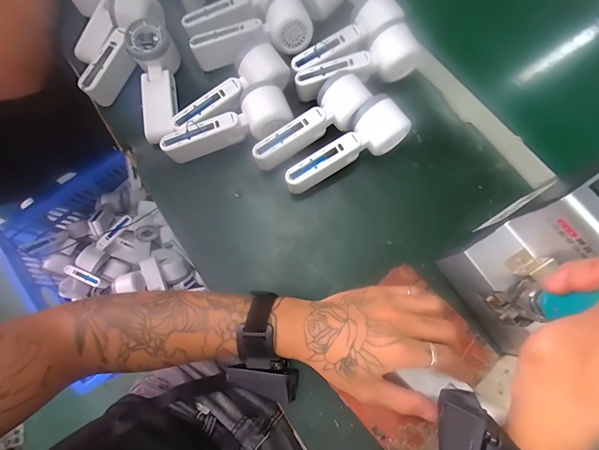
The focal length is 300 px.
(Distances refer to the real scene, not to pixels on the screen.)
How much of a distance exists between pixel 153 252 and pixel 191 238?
39.1 cm

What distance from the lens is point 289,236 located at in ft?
1.245

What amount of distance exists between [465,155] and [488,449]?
0.321 meters

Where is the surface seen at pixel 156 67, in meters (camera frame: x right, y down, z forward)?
(-0.187, -0.206, 0.391)

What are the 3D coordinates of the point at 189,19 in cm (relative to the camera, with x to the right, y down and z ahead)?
(-15.1, -28.2, 41.0)

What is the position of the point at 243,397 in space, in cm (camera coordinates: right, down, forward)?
(-8.3, 25.6, 44.4)

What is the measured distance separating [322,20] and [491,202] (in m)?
0.341

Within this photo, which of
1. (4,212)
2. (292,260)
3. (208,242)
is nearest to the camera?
(292,260)

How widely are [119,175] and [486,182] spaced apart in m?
0.798

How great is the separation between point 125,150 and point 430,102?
42.1 centimetres

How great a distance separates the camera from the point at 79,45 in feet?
1.317

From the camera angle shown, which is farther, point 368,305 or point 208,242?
point 208,242

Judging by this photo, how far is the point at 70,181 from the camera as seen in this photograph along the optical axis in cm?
70.6

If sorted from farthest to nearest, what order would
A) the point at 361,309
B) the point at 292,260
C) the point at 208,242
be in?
the point at 208,242 > the point at 292,260 > the point at 361,309

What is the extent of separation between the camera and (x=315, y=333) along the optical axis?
0.272 meters

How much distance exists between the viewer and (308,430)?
0.320 metres

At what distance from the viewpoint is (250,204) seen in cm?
39.8

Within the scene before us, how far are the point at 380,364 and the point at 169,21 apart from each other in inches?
19.93

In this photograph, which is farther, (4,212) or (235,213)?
(4,212)

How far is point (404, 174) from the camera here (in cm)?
39.2

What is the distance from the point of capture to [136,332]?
0.926 feet

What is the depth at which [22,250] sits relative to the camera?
673 millimetres
